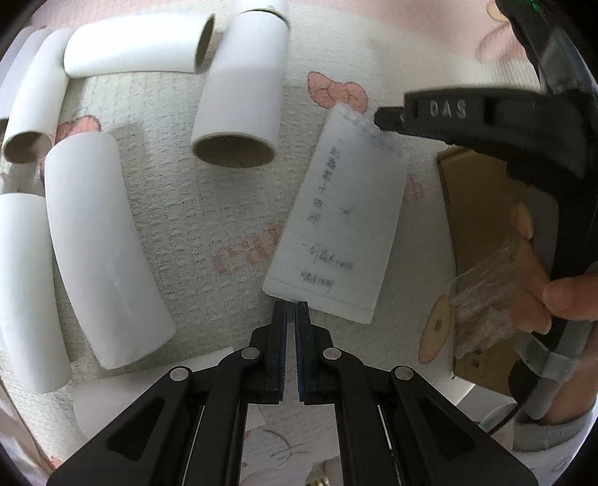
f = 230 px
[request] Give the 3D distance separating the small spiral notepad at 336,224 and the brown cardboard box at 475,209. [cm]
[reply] The distance is about 14.2 cm.
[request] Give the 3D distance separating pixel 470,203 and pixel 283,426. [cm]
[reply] The distance is about 24.2 cm.
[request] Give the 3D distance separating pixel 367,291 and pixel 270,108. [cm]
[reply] The distance is about 12.4 cm.
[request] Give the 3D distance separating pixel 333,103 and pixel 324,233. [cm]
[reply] The distance is about 9.7 cm.
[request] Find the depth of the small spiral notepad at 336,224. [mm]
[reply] The depth is 140 mm.
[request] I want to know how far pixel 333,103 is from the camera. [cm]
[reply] Around 14.5 cm.
